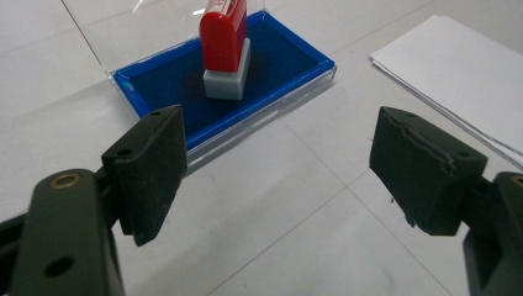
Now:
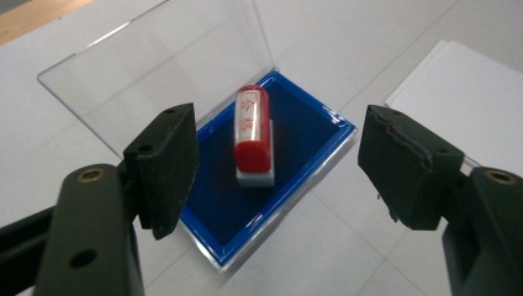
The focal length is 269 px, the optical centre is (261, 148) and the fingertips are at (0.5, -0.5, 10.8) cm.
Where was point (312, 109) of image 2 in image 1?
[295, 45]
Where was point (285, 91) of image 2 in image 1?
[271, 29]
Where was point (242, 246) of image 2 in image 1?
[193, 148]
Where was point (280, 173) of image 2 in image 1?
[250, 90]
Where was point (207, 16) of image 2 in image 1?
out of view
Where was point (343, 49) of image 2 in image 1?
[337, 12]
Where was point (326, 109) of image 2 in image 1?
[309, 47]
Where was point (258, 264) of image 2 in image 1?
[210, 173]
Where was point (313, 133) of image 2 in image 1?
[292, 64]
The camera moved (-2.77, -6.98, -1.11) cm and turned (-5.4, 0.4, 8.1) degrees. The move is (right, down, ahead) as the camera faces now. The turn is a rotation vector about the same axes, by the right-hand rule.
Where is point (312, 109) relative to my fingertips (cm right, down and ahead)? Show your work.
Match in image 1: (295, 45)
Lens distortion: small
With the camera's turn undone = (295, 45) rotated by (5.4, -0.4, -8.1) degrees = (277, 11)
Parallax in y = 11 - 109 = -98 px
Pixels from centre = 11 - 148 = -137 px
Depth = (focal length * move down - pixels from centre * move ahead) / parallax = (269 * (-6.98) - (-137) * (-1.11)) / (-98) = (-1877.62 - 152.07) / (-98) = -2029.69 / (-98) = 20.7 cm
Right of the camera = (x - centre x) * depth / focal length = (312 - 261) * 20.7 / 269 = 3.9 cm
Down from the camera = (y - centre y) * depth / focal length = (109 - 148) * 20.7 / 269 = -3.0 cm
Offset = (right, down, depth) - fingertips = (3.9, -3.0, 20.7) - (0.5, -0.5, 10.8) = (3.4, -2.5, 9.9) cm
If I closed now, would that point be between the fingertips? no
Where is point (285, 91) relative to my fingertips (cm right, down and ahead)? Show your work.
Match in image 1: (271, 29)
Lens distortion: small
With the camera's turn undone = (271, 29) rotated by (5.4, -0.4, -8.1) degrees = (250, -3)
Parallax in y = -3 - 91 = -94 px
Pixels from centre = -3 - 148 = -151 px
Depth = (focal length * move down - pixels from centre * move ahead) / parallax = (269 * (-6.98) - (-151) * (-1.11)) / (-94) = (-1877.62 - 167.61) / (-94) = -2045.23 / (-94) = 21.8 cm
Right of the camera = (x - centre x) * depth / focal length = (285 - 261) * 21.8 / 269 = 1.9 cm
Down from the camera = (y - centre y) * depth / focal length = (91 - 148) * 21.8 / 269 = -4.6 cm
Offset = (right, down, depth) - fingertips = (1.9, -4.6, 21.8) - (0.5, -0.5, 10.8) = (1.4, -4.1, 11.0) cm
If I closed now, would that point be between the fingertips? no
